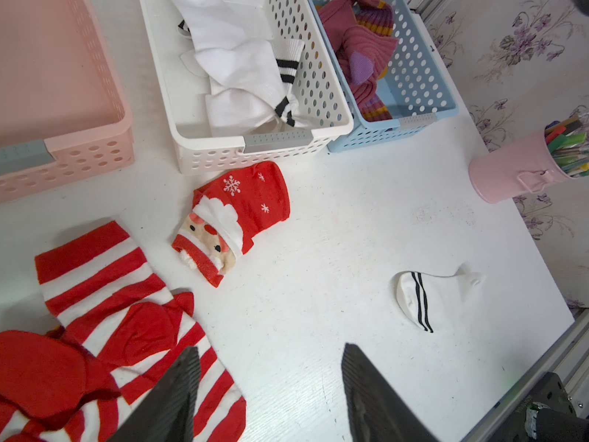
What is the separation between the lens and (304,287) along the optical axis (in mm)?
314

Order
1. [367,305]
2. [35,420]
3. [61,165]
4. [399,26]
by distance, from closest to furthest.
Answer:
[35,420] → [61,165] → [367,305] → [399,26]

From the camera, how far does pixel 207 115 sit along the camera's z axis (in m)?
0.300

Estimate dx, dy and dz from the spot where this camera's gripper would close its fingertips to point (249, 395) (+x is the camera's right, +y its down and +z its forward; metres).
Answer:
(-0.040, 0.120, 0.161)

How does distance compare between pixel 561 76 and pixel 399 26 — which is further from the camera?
pixel 561 76

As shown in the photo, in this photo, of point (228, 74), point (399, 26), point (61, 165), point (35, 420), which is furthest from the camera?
point (399, 26)

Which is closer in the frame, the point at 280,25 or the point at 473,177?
the point at 280,25

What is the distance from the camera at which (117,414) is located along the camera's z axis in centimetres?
18.9

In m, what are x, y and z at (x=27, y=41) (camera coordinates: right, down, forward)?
(-0.297, -0.188, 0.247)

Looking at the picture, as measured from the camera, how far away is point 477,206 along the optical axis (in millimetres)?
509

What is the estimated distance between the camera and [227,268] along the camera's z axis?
0.855 ft

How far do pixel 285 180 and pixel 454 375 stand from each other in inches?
13.96

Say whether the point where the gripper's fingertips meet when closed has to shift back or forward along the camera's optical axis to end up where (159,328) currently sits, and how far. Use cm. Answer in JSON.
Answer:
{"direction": "forward", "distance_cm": 11.9}

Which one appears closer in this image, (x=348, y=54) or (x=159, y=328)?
(x=159, y=328)

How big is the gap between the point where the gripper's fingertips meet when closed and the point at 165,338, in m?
0.166

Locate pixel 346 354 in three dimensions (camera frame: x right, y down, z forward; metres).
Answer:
(0.019, 0.047, 0.095)

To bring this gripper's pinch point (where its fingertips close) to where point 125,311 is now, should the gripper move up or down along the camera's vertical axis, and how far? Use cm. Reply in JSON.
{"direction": "down", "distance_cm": 2.4}

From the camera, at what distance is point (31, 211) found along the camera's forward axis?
21.6 cm

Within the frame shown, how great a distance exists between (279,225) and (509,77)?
0.632m

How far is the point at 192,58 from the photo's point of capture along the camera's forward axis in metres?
0.320

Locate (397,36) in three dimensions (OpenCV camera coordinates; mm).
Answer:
(182, -310, 457)

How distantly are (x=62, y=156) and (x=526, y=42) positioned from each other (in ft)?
2.667

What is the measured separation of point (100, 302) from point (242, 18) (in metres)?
0.422

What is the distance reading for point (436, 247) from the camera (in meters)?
0.431

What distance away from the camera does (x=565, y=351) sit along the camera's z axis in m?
0.498

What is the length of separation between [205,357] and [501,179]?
0.555m

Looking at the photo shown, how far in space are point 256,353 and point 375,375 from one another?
0.223 m
